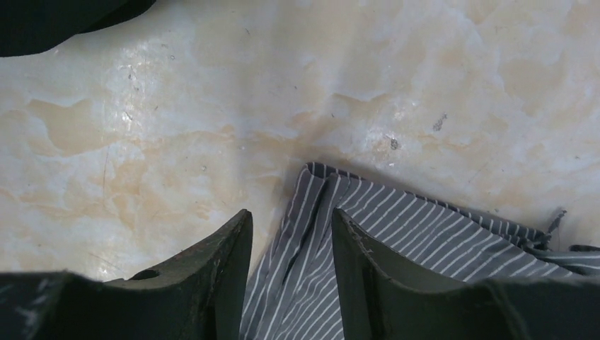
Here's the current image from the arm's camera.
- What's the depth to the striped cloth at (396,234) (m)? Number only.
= 0.180
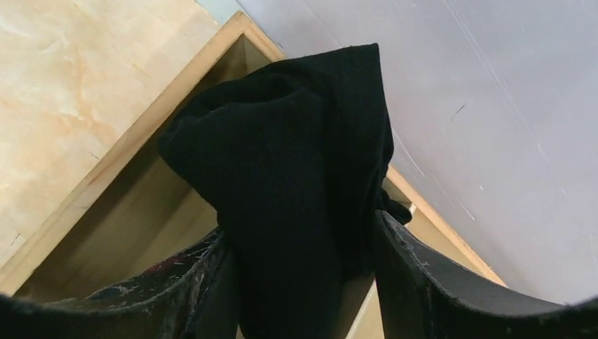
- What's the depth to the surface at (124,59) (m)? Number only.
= 0.165
